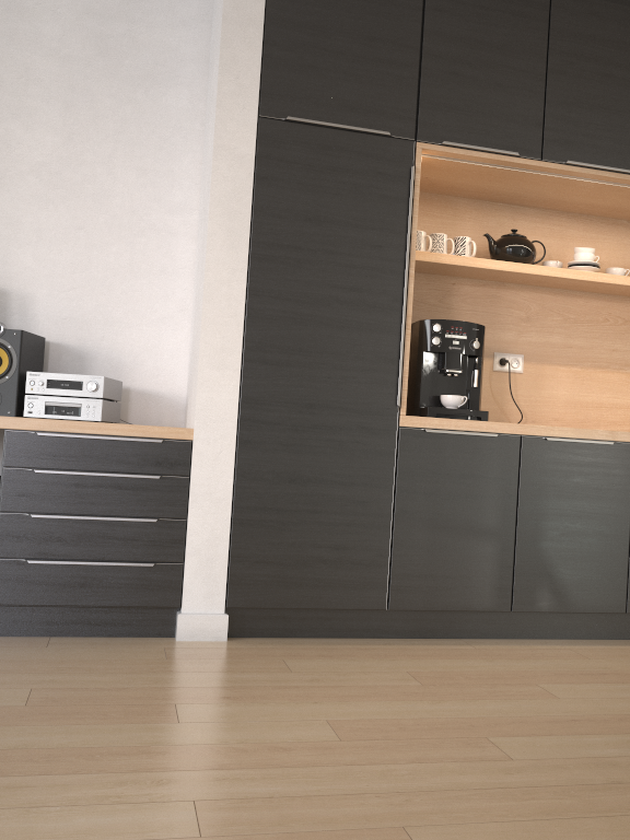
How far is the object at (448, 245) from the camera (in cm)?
419.4
